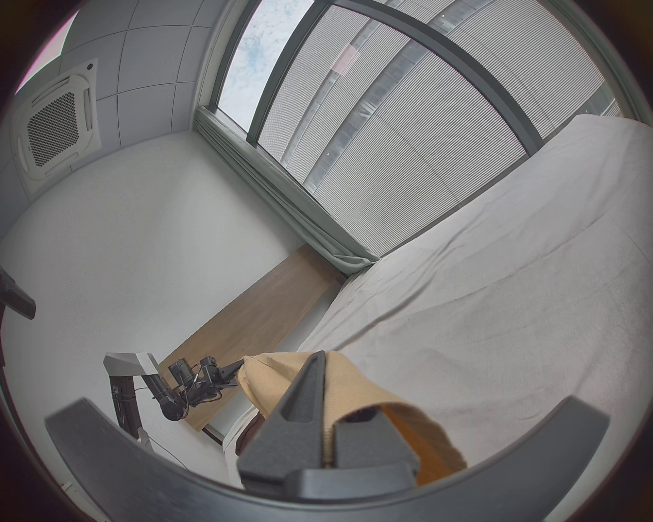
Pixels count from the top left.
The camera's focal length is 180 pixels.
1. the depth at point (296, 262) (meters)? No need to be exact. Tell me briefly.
Its depth is about 1.37 m.
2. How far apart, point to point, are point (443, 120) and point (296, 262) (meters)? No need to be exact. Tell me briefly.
They're about 1.37 m apart.
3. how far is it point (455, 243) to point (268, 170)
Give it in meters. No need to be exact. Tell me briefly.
About 1.37 m.
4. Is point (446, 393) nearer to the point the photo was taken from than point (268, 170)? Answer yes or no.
yes
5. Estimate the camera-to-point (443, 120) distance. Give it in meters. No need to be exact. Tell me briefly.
Roughly 0.70 m.
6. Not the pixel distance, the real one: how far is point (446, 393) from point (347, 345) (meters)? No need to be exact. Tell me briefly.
Around 0.44 m.
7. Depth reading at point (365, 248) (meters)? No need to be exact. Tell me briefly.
About 1.30 m from the camera.
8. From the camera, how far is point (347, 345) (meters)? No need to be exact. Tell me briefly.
About 0.63 m from the camera.
